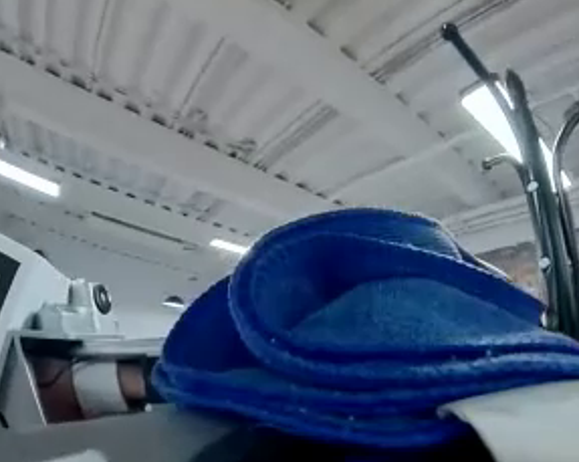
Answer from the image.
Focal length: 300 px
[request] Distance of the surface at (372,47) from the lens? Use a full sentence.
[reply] The surface at (372,47) sits 147.3 centimeters from the camera.
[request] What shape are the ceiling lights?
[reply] Mostly long and rectangular
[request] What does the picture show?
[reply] A low, upward-looking view of folded blue fabric on a surface, with black metal poles to the right and a white ribbed ceiling with lights above.
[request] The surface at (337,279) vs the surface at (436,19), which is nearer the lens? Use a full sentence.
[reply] In this photo, of the surface at (337,279) and the surface at (436,19), the one closer to the camera is the surface at (337,279).
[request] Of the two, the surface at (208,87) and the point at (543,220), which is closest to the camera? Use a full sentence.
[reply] Of the surface at (208,87) and the point at (543,220), the camera is closer to the point at (543,220).
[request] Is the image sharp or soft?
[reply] Somewhat soft and grainy
